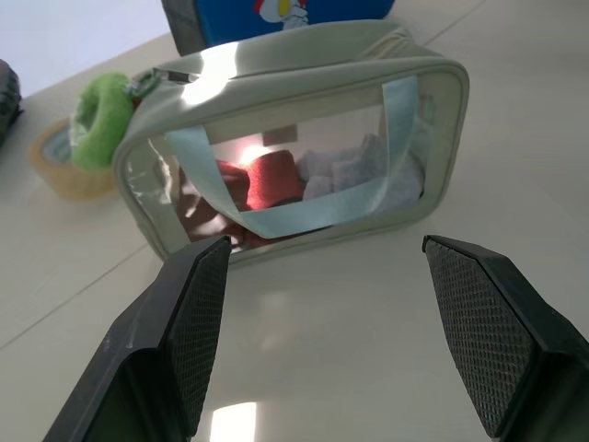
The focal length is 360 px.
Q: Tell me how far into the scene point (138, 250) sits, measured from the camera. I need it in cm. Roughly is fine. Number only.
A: 34
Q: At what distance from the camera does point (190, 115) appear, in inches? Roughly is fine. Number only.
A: 9
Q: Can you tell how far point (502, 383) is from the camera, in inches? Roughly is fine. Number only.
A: 3
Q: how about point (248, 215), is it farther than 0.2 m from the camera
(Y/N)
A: Y
